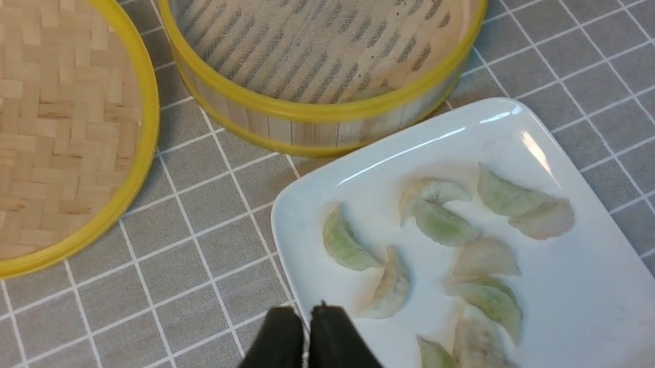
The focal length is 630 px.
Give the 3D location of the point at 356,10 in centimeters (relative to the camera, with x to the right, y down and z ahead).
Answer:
(2.4, -14.6, 53.7)

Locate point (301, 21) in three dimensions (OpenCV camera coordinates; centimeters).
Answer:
(-2.2, -13.6, 53.1)

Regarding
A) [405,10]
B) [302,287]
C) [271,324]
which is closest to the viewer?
[271,324]

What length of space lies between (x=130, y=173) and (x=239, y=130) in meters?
0.092

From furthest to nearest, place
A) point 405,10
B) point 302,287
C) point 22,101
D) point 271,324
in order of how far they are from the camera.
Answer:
point 405,10 > point 22,101 > point 302,287 > point 271,324

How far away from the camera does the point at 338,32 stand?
1.732 feet

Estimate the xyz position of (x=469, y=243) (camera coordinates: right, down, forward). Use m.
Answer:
(0.104, 0.044, 0.475)

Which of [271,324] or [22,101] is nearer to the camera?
[271,324]

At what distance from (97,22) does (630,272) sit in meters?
0.443

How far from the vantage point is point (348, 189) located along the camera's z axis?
0.490m

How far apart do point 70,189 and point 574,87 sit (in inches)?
16.52

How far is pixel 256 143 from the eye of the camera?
50.9 cm

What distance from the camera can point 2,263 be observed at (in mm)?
456

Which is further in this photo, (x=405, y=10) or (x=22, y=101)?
(x=405, y=10)

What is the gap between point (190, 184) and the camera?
0.498 meters

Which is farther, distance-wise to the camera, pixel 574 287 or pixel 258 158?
pixel 258 158

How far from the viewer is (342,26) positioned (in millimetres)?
531

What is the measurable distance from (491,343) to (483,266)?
0.056 metres

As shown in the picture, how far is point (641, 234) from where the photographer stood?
496 millimetres

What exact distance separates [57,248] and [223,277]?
0.125 metres

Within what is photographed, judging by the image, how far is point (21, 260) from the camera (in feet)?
1.503

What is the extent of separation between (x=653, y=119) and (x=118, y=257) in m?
0.443

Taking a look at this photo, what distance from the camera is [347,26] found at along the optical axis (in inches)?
20.89
